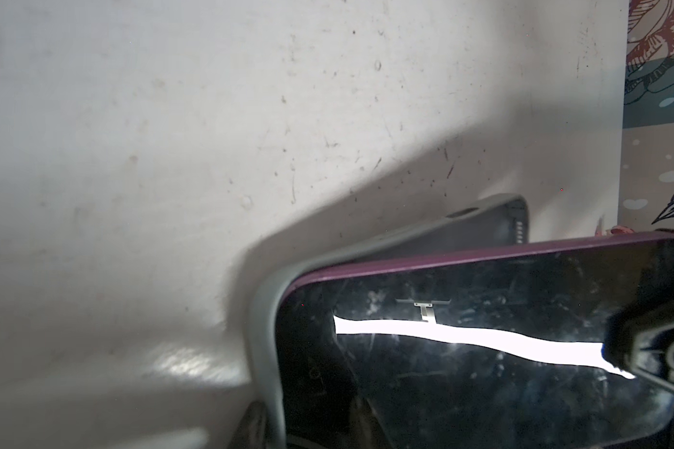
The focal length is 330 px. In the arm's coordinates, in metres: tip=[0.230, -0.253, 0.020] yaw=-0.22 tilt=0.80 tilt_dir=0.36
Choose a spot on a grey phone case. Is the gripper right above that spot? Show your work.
Grey phone case: pixel (265, 347)
Where the gripper would land: (302, 416)
Offset right in the picture ≈ -0.010 m
Offset up in the picture ≈ 0.021 m
Picture right, in the arm's axes = (cos(yaw), sin(yaw)) = (cos(-0.22), sin(-0.22)) = (0.976, -0.218)
Picture up, in the arm's axes = (-sin(yaw), cos(yaw)) = (0.218, 0.976)
Move = offset right × picture right + offset up × picture up = -0.010 × (0.976, -0.218) + 0.021 × (0.218, 0.976) = (-0.005, 0.023) m
Target = tip + move = (0.230, -0.253) + (-0.005, 0.023) = (0.225, -0.230) m
Length of the move = √((-0.005)² + 0.023²) = 0.024 m
Lined up (within 0.02 m)? 0.024 ≥ 0.02, so no
